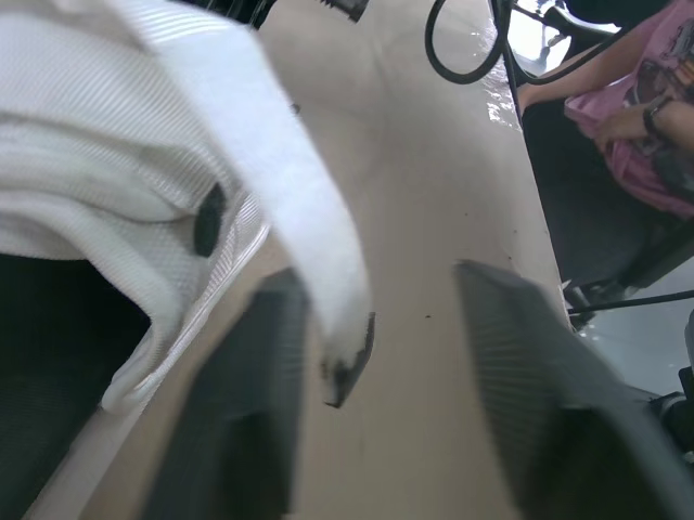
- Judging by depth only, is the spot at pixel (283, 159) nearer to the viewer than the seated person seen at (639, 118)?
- Yep
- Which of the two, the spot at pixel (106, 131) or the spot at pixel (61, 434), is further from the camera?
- The spot at pixel (61, 434), I'd say.
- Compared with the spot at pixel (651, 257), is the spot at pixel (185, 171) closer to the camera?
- Yep
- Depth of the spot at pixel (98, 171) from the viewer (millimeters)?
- I'd say 80 mm.
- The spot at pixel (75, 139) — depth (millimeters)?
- 81 mm or so.
